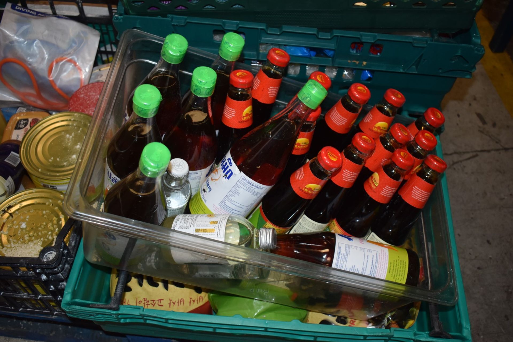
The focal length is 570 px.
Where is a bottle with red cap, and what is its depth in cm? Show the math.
Pixel: (336, 187)
Edge pixels: (305, 232), (369, 138)
Apparent size = √((369 - 305)² + (232 - 138)²) = 114 px
Real size ≈ 16.7 cm
Depth = focal length × real size / apparent size = 570 × 16.7 / 114 = 83.5 cm
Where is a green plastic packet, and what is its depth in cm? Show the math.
Pixel: (253, 307)
Edge pixels: (208, 299), (306, 317)
Apparent size = √((306 - 208)² + (317 - 299)²) = 100 px
Real size ≈ 14.5 cm
Depth = focal length × real size / apparent size = 570 × 14.5 / 100 = 82.7 cm
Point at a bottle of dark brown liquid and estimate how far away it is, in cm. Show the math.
Pixel: (351, 255)
Edge pixels: (276, 240), (419, 268)
Apparent size = √((419 - 276)² + (268 - 240)²) = 146 px
Real size ≈ 20.0 cm
Depth = focal length × real size / apparent size = 570 × 20.0 / 146 = 78.1 cm
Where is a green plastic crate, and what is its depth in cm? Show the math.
Pixel: (336, 41)
Edge pixels: (113, 20), (480, 59)
Apparent size = √((480 - 113)² + (59 - 20)²) = 369 px
Real size ≈ 57.2 cm
Depth = focal length × real size / apparent size = 570 × 57.2 / 369 = 88.4 cm
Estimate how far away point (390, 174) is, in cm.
80.9
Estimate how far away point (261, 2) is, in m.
0.882
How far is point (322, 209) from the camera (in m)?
0.855
